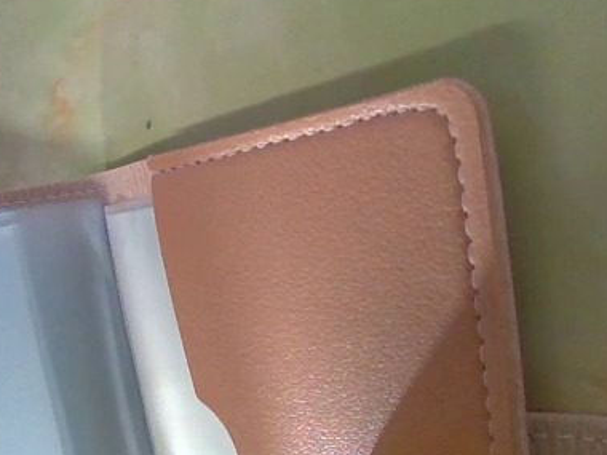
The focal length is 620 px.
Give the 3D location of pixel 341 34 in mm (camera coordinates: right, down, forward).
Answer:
(5, -26, 87)

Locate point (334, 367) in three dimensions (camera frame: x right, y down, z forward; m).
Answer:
(0.004, 0.020, 0.086)

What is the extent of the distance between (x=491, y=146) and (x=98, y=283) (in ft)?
0.242

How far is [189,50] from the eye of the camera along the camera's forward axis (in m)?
0.105

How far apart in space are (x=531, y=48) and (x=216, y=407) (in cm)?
7.2

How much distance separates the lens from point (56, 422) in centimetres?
11.1

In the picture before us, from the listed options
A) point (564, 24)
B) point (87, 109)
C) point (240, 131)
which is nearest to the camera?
point (564, 24)

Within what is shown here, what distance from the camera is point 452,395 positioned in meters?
0.075

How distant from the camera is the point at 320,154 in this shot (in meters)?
0.084

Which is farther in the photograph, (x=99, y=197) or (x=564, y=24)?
(x=99, y=197)

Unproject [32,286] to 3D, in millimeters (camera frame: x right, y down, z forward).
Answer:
(-47, 10, 110)

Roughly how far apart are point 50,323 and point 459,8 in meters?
0.084

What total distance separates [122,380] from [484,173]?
3.02 inches

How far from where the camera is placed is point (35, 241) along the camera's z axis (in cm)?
11.0

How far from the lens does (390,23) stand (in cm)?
8.2

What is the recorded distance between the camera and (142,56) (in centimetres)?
11.2

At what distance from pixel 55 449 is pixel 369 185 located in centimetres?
7.7

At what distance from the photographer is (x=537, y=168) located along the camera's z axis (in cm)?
7.2

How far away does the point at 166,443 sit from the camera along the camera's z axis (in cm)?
11.2

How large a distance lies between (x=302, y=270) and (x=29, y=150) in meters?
0.080

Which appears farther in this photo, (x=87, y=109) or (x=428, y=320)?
(x=87, y=109)

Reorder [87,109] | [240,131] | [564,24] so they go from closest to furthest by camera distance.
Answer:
[564,24]
[240,131]
[87,109]
